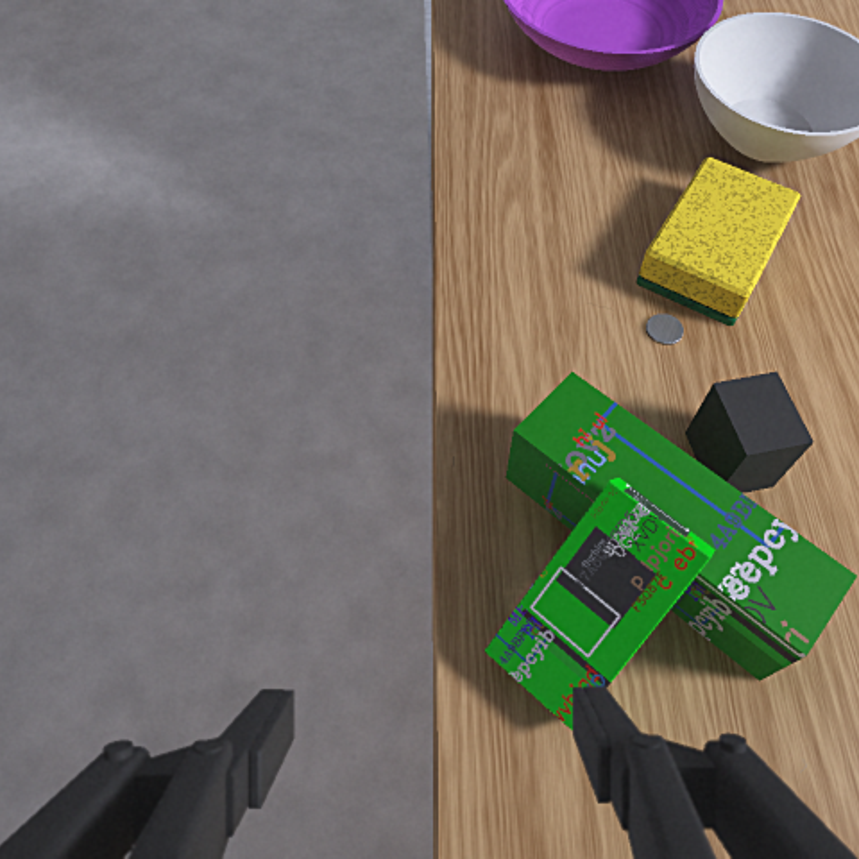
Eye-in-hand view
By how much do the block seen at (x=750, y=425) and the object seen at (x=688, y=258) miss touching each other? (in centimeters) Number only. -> 5.7
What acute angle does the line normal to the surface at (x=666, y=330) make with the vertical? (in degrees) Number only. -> 0
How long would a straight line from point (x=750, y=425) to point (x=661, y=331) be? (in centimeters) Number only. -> 8.9
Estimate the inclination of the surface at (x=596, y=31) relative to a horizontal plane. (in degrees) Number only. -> 0
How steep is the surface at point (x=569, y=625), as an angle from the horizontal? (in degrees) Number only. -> 38
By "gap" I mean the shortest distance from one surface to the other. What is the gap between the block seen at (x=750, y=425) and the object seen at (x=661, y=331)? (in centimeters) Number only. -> 5.0
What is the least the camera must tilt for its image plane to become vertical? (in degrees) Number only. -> 60
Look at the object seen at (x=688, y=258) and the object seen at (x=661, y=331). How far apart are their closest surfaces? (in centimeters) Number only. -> 1.0
